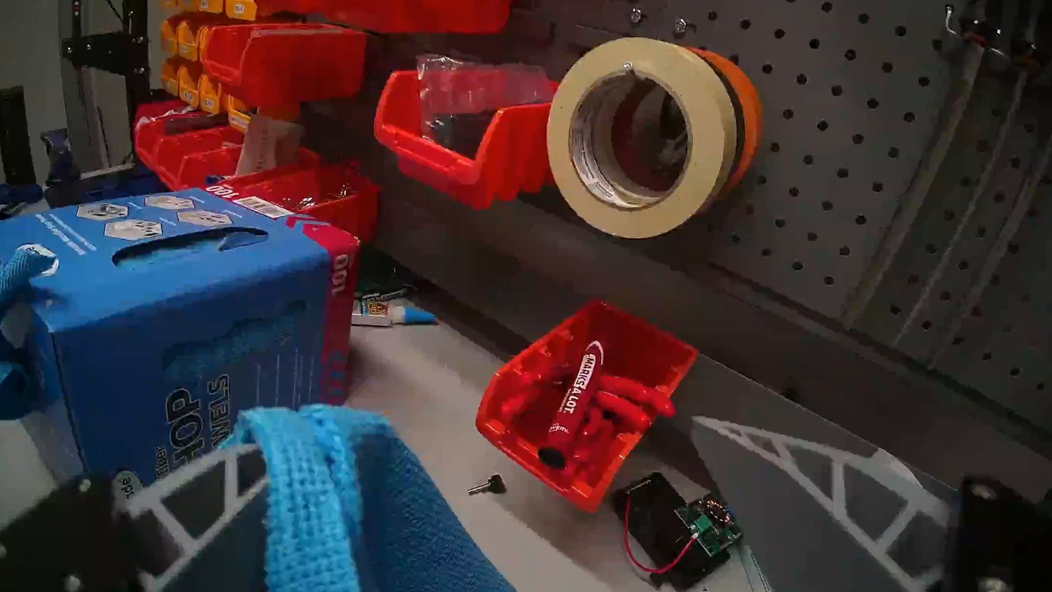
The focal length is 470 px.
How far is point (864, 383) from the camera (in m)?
0.352
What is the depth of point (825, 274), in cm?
33.8
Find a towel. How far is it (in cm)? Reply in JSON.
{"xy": [342, 497], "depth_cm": 7.4}
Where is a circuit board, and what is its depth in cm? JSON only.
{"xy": [707, 517], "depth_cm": 37.0}
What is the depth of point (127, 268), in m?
0.279
